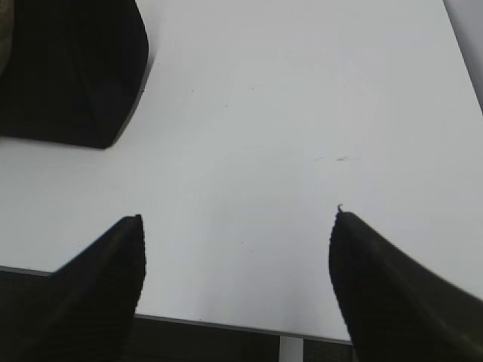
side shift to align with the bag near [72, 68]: 5 in left.
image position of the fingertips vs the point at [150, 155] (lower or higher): Lower.
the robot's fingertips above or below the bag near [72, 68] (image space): Below.
